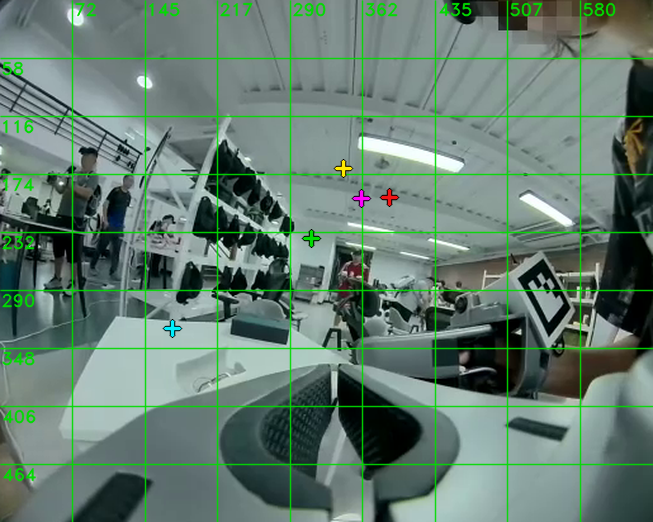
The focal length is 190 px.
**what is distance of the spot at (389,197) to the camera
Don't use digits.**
Three hundred fifty-two centimetres.

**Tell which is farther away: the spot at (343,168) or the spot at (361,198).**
The spot at (361,198).

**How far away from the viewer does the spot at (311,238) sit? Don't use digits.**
Four hundred forty-one centimetres.

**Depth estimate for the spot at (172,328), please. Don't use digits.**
Sixty centimetres.

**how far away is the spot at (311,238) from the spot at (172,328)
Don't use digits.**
Three hundred eighty-nine centimetres.

